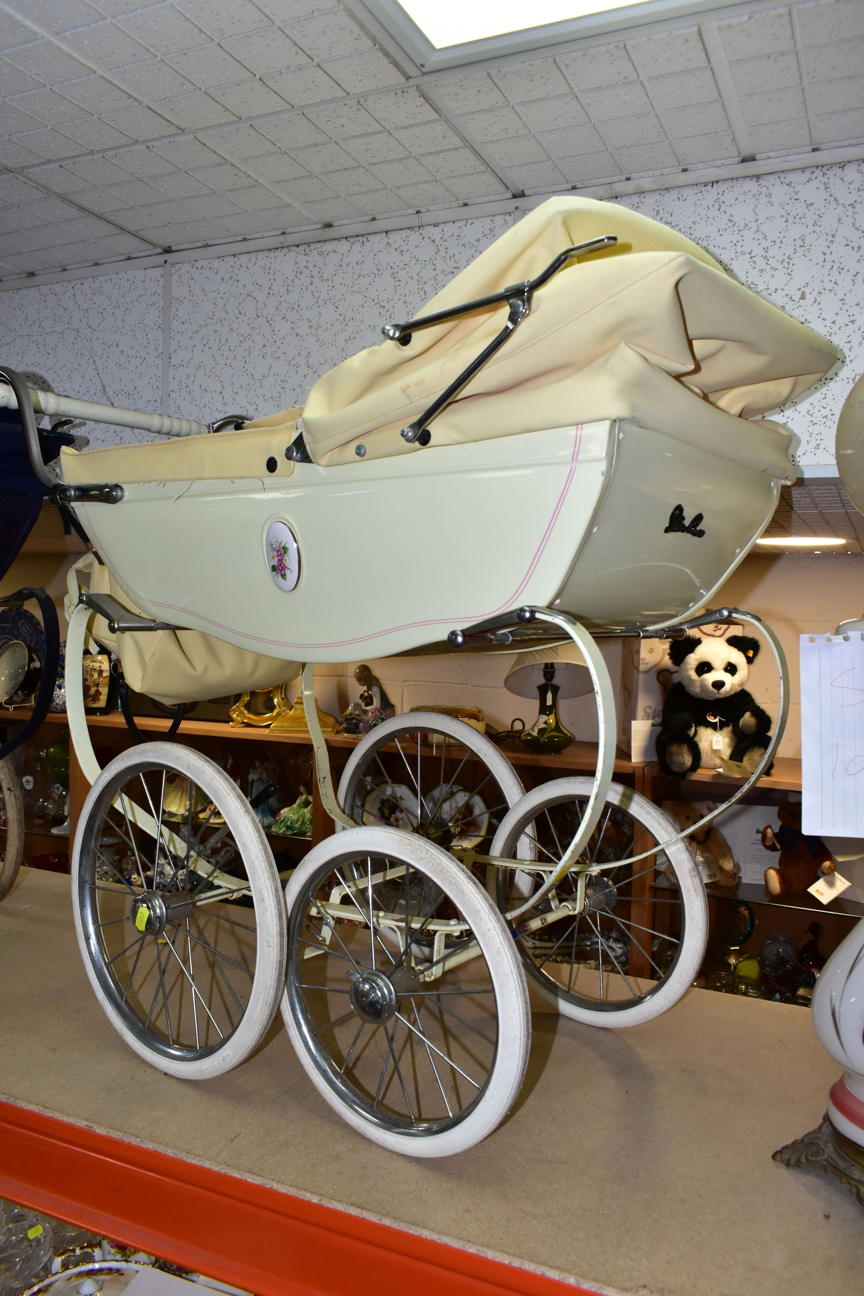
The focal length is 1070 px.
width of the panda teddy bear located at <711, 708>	0.3 m
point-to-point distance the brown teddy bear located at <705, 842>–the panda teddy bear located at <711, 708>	0.4 m
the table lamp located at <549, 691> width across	0.2 m
